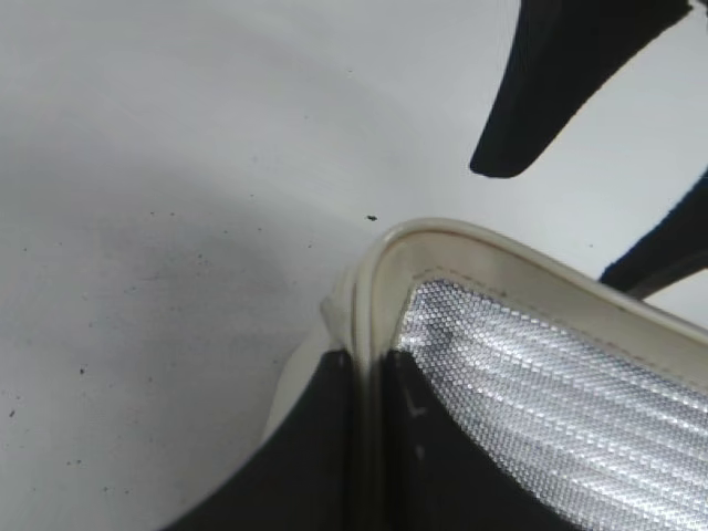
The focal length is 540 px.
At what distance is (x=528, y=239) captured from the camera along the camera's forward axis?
0.288 meters

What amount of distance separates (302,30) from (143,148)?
10.8cm

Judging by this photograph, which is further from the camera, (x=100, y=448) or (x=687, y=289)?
(x=687, y=289)

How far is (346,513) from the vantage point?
95 millimetres

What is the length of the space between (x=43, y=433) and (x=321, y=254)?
138 millimetres

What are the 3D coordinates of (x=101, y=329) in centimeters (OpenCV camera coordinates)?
(-10.9, 3.5, 23.7)

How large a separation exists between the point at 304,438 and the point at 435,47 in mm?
276

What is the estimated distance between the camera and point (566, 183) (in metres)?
0.303

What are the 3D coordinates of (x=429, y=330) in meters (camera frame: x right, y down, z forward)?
(0.025, 0.027, 0.177)

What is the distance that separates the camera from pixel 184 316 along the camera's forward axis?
9.64 inches

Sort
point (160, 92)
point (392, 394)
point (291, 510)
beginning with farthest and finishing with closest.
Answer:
point (160, 92) → point (392, 394) → point (291, 510)

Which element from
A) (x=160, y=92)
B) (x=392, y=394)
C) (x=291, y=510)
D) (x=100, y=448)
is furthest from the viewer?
(x=160, y=92)

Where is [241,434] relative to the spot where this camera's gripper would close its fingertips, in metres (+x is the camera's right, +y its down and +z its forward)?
(-0.051, 0.049, 0.115)

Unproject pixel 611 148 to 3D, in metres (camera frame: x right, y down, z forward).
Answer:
(0.147, -0.057, 0.315)

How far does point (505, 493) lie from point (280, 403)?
0.598ft

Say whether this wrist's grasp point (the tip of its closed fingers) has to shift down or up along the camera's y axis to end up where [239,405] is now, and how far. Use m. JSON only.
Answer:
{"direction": "down", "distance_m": 0.037}

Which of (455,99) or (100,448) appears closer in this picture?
(100,448)

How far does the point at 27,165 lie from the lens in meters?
0.251

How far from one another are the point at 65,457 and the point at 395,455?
0.185 m

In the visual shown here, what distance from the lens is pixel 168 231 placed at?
0.254m

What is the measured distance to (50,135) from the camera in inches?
10.11

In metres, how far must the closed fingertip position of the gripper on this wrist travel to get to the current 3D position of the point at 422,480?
0.049

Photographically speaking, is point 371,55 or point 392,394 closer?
point 392,394

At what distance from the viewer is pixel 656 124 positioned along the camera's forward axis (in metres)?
0.326

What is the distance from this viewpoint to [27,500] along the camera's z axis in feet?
0.703

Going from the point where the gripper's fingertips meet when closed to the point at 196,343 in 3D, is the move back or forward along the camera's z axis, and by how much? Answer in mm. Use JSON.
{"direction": "forward", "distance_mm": 122}

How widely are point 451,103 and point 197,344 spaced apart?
0.608 feet
